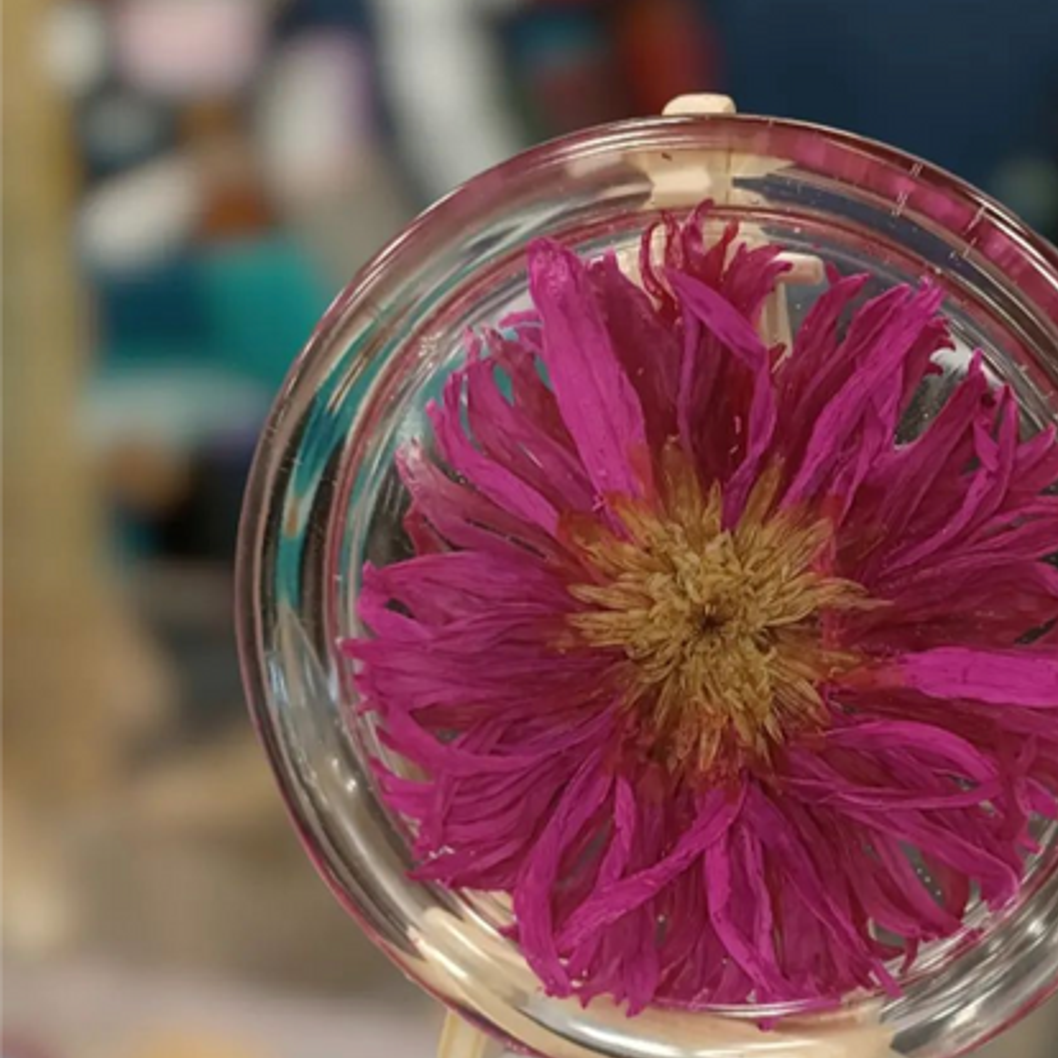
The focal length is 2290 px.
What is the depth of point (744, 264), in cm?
18.6
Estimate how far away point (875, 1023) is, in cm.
20.3
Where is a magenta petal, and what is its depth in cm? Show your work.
Location: (589, 374)
Endpoints: (543, 241), (629, 497)
Span in the image = √((629 - 543)² + (497 - 241)²) = 270 px
Actual span ≈ 2.2 cm
Distance = focal length · actual span / span in the image = 2290 · 2.2 / 270 = 18.7 cm
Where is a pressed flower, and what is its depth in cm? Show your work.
Location: (727, 632)
Endpoints: (612, 256), (834, 1000)
Span in the image = √((834 - 612)² + (1000 - 256)²) = 776 px
Actual span ≈ 6.4 cm
Distance = focal length · actual span / span in the image = 2290 · 6.4 / 776 = 18.9 cm
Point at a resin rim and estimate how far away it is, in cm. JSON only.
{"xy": [739, 1038], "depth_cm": 20.2}
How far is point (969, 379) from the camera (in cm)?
18.6
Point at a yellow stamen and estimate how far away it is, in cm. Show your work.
Location: (716, 619)
Endpoints: (668, 456), (765, 757)
Span in the image = √((765 - 668)² + (757 - 456)²) = 316 px
Actual span ≈ 2.6 cm
Distance = focal length · actual span / span in the image = 2290 · 2.6 / 316 = 18.8 cm
